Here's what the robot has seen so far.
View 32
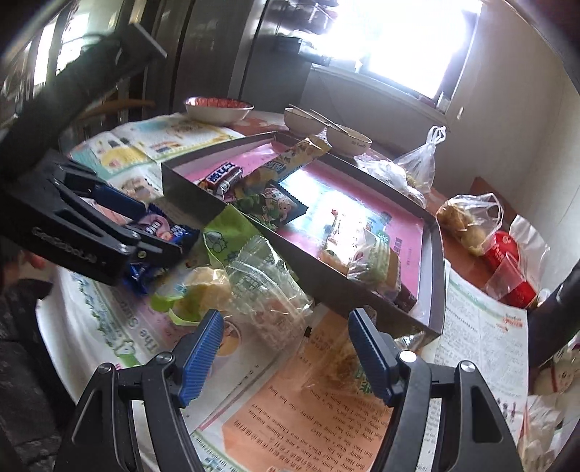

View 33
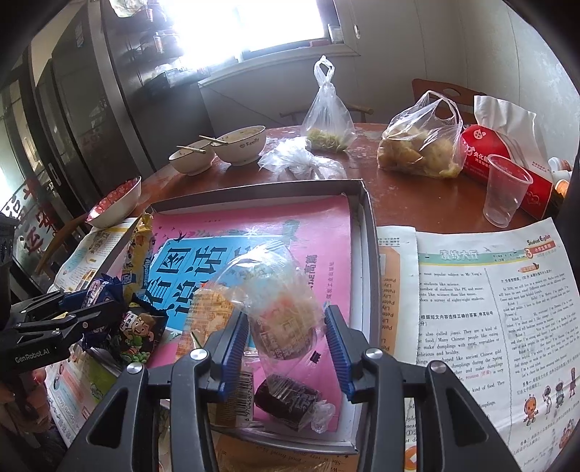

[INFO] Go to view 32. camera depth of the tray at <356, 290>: 0.15 m
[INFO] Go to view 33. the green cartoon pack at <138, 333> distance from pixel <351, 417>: 0.17 m
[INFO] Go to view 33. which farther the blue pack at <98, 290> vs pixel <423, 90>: pixel <423, 90>
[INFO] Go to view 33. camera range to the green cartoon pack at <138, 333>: 0.14 m
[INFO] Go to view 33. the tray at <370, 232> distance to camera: 0.17 m
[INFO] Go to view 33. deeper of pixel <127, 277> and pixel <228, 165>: pixel <228, 165>
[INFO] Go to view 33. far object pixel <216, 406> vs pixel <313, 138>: pixel <313, 138>
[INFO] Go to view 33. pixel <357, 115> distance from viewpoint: 0.94 m
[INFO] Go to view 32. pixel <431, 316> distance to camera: 0.16 m
